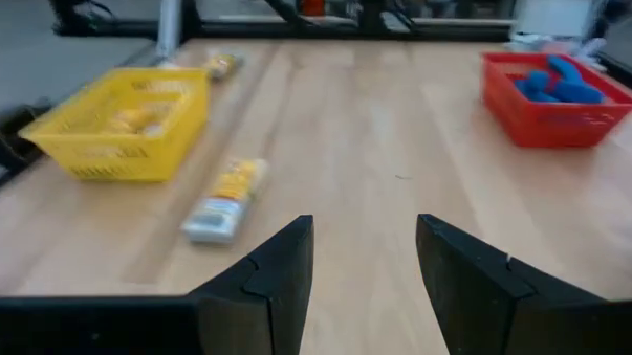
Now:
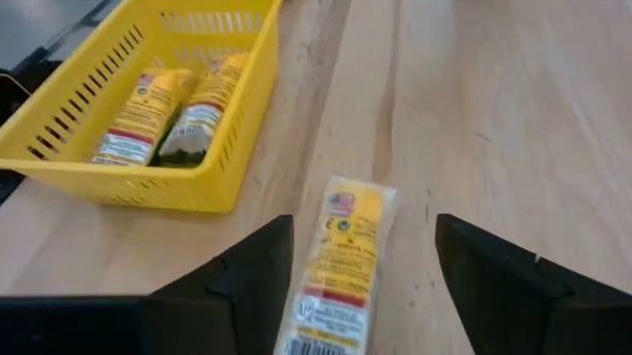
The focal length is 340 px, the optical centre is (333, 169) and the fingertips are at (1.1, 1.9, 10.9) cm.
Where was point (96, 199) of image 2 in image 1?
[80, 173]
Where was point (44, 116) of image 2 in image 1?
[67, 118]
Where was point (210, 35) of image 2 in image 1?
[162, 93]
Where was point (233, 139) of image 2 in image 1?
[174, 135]
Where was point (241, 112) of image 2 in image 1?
[180, 123]
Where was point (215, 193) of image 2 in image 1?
[160, 161]
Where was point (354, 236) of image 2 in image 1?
[238, 175]
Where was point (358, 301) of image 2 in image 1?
[234, 198]
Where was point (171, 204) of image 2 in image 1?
[130, 173]
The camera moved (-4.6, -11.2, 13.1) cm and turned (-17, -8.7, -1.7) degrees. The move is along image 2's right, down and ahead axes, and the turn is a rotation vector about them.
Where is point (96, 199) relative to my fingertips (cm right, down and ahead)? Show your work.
Match in image 1: (80, 173)
Lens distortion: small
With the camera's turn undone = (80, 173) rotated by (17, 8.7, 1.7) degrees = (146, 67)
Parallax in y = 67 − 199 = -132 px
Pixels from centre = 67 − 169 = -102 px
Depth = (focal length × move down − pixels from centre × move ahead) ÷ parallax = (340 × (-11.2) − (-102) × 13.1) ÷ (-132) = (-3808 − (-1336.2)) ÷ (-132) = -2471.8 ÷ (-132) = 18.7 cm
Right of the camera ≈ -13.2 cm
Down from the camera ≈ 1.7 cm
Offset = (right, down, depth) − fingertips = (-13.2, 1.7, 18.7) − (1.1, 1.9, 10.9) = (-14.3, -0.2, 7.8) cm
Between the fingers? no
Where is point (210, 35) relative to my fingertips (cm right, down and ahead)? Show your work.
Match in image 1: (162, 93)
Lens distortion: small
With the camera's turn undone = (162, 93) rotated by (17, 8.7, 1.7) degrees = (211, -20)
Parallax in y = -20 − 35 = -55 px
Pixels from centre = -20 − 169 = -189 px
Depth = (focal length × move down − pixels from centre × move ahead) ÷ parallax = (340 × (-11.2) − (-189) × 13.1) ÷ (-55) = (-3808 − (-2475.9)) ÷ (-55) = -1332.1 ÷ (-55) = 24.2 cm
Right of the camera = (x − centre x) × depth ÷ focal length = (210 − 333) × 24.2 ÷ 340 = -8.8 cm
Down from the camera = (y − centre y) × depth ÷ focal length = (35 − 169) × 24.2 ÷ 340 = -9.5 cm
Offset = (right, down, depth) − fingertips = (-8.8, -9.5, 24.2) − (1.1, 1.9, 10.9) = (-9.9, -11.4, 13.3) cm
Between the fingers? no
